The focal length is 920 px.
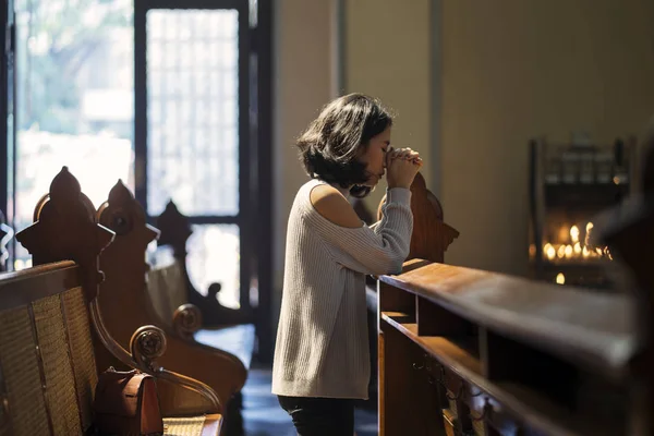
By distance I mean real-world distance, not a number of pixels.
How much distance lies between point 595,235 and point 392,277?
5.42 ft

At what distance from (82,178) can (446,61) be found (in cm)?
395

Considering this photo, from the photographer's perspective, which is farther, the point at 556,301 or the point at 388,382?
the point at 388,382

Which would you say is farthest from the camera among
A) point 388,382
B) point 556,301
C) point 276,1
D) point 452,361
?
point 276,1

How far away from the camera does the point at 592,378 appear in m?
1.32

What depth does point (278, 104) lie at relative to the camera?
8.00m

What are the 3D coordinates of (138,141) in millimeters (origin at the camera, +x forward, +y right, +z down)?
(8266, -1691, -691)

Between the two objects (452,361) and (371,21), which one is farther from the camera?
(371,21)

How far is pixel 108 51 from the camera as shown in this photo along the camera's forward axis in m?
9.82

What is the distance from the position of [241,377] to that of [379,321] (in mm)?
1603

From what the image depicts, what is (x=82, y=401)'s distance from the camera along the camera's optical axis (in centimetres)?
278

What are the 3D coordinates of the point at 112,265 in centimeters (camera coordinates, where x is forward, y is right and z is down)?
(411, -96, 21)

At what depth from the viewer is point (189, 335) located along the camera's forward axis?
471cm

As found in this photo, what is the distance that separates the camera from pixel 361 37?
7289 mm

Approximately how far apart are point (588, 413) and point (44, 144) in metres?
9.11

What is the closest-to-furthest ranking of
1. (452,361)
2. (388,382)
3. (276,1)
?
(452,361) < (388,382) < (276,1)

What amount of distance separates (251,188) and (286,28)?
4.73ft

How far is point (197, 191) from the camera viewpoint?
331 inches

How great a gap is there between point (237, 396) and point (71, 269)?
2617 millimetres

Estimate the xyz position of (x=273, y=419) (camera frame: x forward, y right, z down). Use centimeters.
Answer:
(582, -34, 127)

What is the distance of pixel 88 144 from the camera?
9.57 meters

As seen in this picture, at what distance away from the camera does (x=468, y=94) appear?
7898 mm
